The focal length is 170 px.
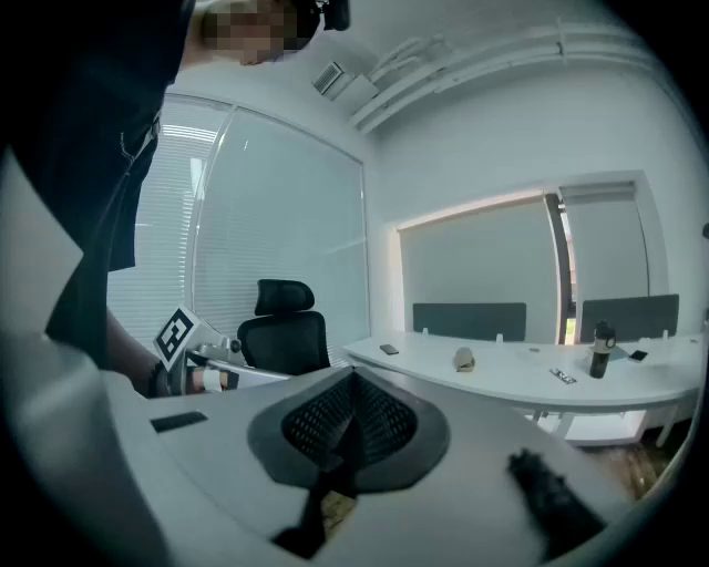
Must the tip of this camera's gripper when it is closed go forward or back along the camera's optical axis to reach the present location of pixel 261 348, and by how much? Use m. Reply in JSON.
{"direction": "forward", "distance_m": 0.604}

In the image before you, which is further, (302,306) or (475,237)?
(475,237)

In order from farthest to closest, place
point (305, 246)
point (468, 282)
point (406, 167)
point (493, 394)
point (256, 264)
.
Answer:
1. point (406, 167)
2. point (468, 282)
3. point (305, 246)
4. point (256, 264)
5. point (493, 394)

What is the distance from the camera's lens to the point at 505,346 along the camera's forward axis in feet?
2.505

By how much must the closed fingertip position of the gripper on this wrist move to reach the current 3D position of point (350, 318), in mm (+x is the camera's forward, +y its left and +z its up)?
(1115, 42, -203)

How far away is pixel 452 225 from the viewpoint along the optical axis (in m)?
1.230

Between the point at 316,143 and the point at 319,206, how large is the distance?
583 millimetres

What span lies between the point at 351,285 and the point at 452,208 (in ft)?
3.430

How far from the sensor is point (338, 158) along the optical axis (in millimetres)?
1231

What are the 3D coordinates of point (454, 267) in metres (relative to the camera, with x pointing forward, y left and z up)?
(1.226, -0.784, 0.133)

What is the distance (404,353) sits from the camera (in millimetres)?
895

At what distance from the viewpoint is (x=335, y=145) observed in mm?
1170

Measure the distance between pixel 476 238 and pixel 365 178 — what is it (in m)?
1.110

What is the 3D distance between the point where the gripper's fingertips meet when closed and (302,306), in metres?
0.832

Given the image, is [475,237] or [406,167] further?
[406,167]

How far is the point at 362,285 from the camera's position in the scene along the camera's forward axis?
132.8cm

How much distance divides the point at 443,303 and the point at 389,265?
626 millimetres

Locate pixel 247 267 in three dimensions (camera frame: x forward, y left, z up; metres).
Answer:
(0.770, 0.566, 0.086)

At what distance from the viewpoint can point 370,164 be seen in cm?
148.9

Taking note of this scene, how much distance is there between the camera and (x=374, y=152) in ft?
5.107

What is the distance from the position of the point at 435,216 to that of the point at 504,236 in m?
0.587

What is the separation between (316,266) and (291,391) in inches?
40.27

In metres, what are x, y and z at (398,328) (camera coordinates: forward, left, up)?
(1.573, -0.401, -0.434)

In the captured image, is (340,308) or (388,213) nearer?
(340,308)

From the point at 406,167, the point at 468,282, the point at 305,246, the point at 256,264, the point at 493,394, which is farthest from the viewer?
the point at 406,167

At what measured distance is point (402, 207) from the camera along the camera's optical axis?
4.656 ft

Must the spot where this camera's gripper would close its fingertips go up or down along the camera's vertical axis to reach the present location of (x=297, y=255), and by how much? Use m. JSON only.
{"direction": "up", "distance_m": 0.227}
